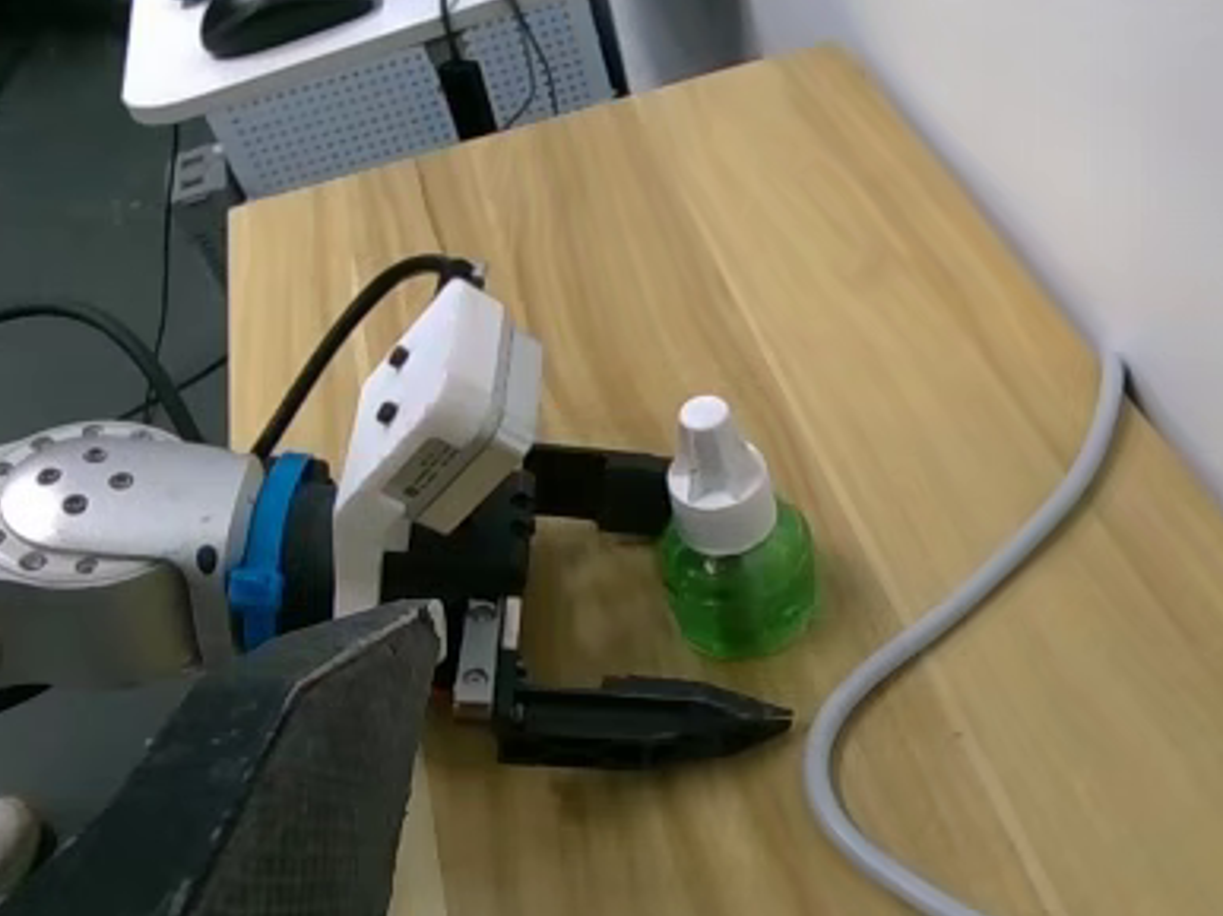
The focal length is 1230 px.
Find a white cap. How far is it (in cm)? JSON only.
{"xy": [723, 505], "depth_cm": 34.0}
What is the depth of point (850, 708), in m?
0.339
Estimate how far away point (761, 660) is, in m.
0.359
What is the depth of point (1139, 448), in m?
0.392
